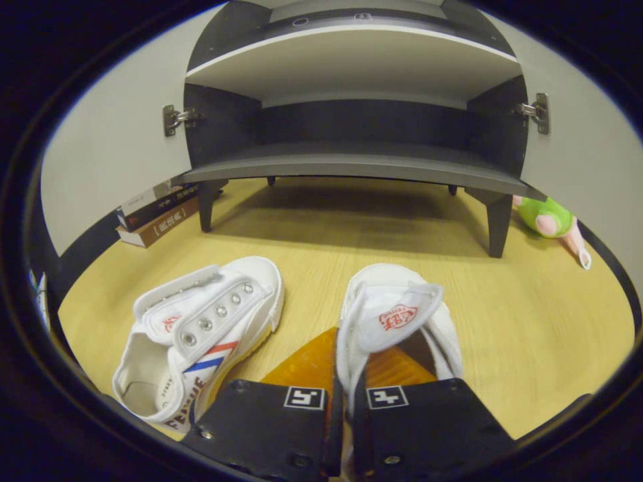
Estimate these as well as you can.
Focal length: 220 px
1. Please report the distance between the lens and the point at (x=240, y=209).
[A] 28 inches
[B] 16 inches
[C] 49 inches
B
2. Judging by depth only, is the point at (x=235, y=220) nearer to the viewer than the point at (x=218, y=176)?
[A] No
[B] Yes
A
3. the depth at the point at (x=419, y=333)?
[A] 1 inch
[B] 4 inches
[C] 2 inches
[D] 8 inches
B
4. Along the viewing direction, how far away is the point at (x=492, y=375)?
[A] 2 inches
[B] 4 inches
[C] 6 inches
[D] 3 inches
B
